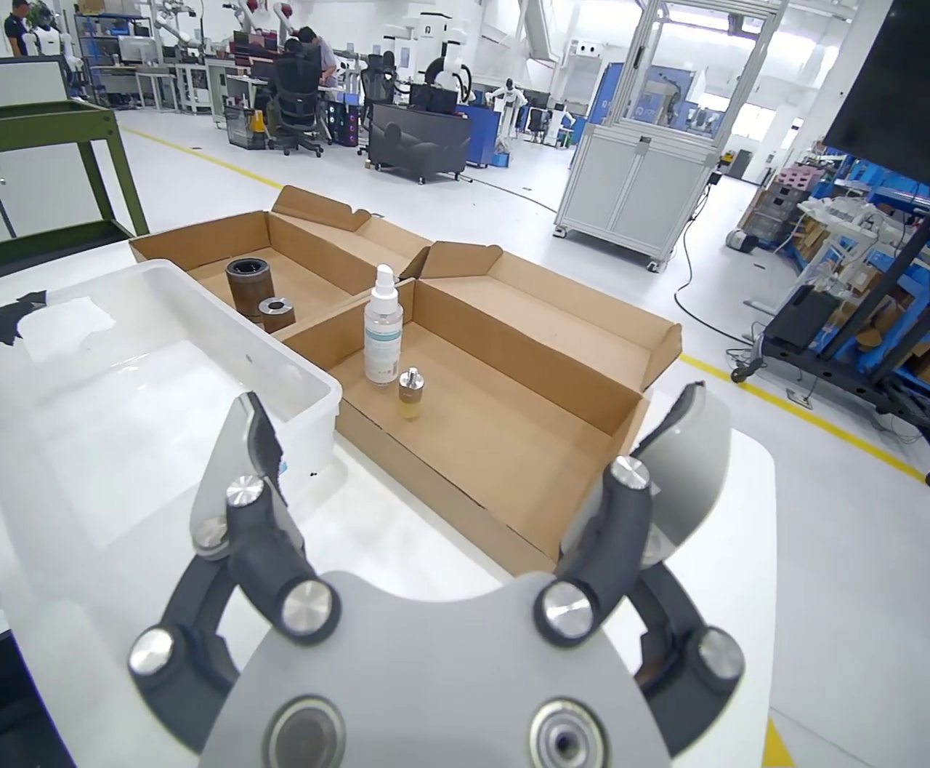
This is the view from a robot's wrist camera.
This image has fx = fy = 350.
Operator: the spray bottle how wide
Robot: 3.9 centimetres
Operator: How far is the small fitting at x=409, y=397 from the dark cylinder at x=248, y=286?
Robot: 25.4 centimetres
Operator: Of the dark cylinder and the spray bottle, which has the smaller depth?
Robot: The spray bottle
